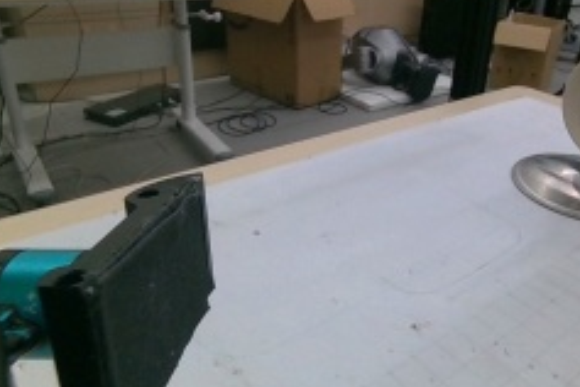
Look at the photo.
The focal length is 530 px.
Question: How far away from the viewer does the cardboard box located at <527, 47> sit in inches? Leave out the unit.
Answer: 110.0

